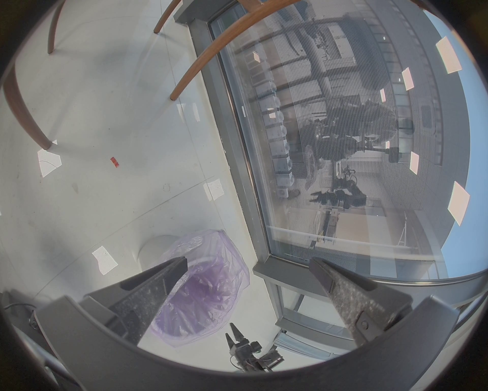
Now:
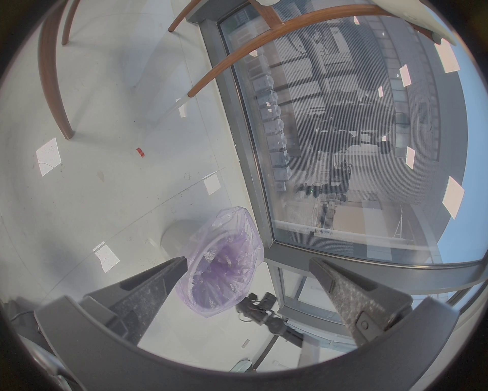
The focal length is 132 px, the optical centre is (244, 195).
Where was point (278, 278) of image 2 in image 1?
[275, 290]
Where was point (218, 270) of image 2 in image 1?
[197, 294]
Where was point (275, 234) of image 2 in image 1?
[271, 247]
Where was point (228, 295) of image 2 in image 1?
[205, 323]
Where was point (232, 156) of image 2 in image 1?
[222, 164]
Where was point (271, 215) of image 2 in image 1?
[267, 226]
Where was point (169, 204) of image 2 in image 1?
[147, 218]
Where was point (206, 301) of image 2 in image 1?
[176, 330]
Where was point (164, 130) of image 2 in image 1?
[142, 137]
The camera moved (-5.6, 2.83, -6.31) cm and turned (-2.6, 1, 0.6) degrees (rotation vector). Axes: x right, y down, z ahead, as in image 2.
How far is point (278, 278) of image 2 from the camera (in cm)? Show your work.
In image 1: (275, 290)
Lens distortion: too large to triangulate
Depth by eye ~ 120.7 cm
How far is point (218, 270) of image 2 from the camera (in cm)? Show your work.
In image 1: (197, 294)
Lens distortion: too large to triangulate
Depth by eye ~ 37.9 cm
